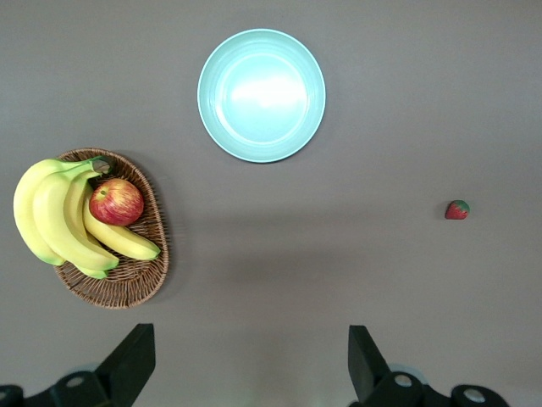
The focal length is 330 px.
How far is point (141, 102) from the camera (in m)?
0.531
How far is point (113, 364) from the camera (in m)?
0.116
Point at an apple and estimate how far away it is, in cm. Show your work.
Position in the image: (115, 203)
Opposite edges: (99, 186), (134, 220)
Apparent size = sqrt((134 - 99)**2 + (220 - 186)**2) = 49 px
Physical size ~ 7.5 cm
Distance = focal length * physical size / apparent size = 330 * 7.5 / 49 = 50.5 cm
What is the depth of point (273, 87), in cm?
51.6
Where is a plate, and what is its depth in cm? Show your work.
Position in the image: (260, 86)
Opposite edges: (261, 29), (261, 162)
Apparent size = 162 - 29 = 133 px
Physical size ~ 19.9 cm
Distance = focal length * physical size / apparent size = 330 * 19.9 / 133 = 49.4 cm
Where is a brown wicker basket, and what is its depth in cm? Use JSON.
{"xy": [134, 280], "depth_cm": 57.8}
